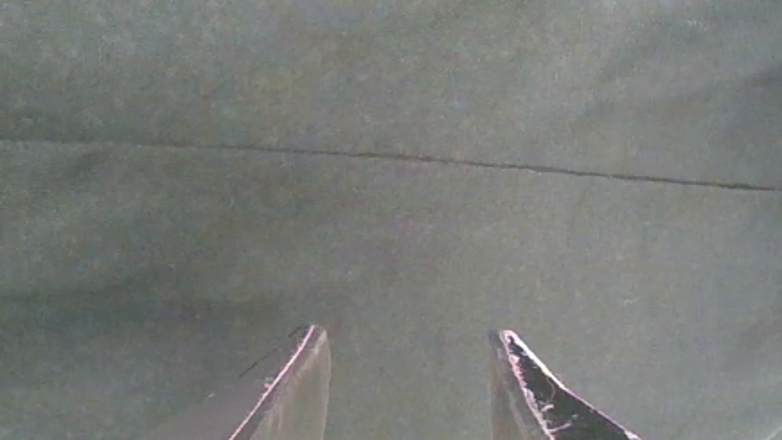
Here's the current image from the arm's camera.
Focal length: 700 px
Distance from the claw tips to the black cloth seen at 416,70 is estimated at 9 cm.
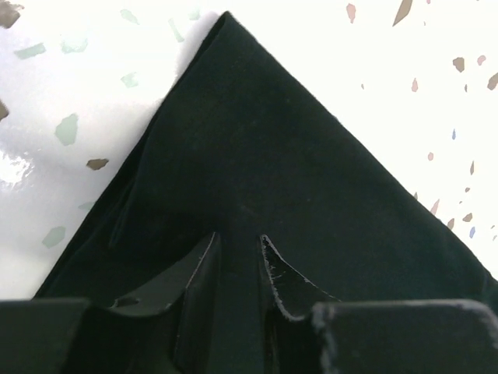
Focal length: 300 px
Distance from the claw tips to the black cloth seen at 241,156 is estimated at 5 cm.
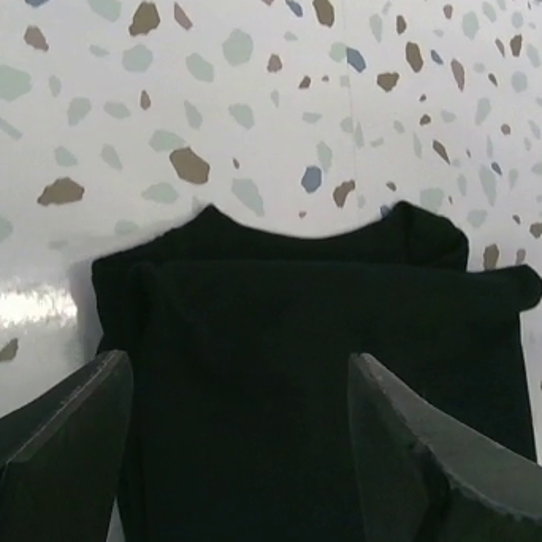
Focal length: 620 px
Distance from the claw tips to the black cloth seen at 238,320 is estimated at 11 cm.
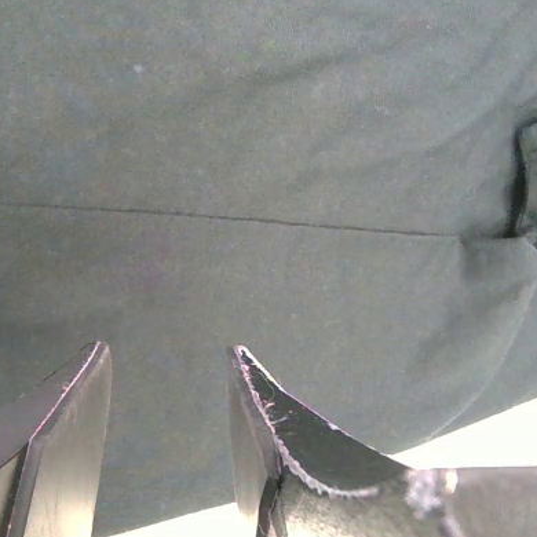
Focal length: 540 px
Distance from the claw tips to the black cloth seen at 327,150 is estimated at 14 cm.
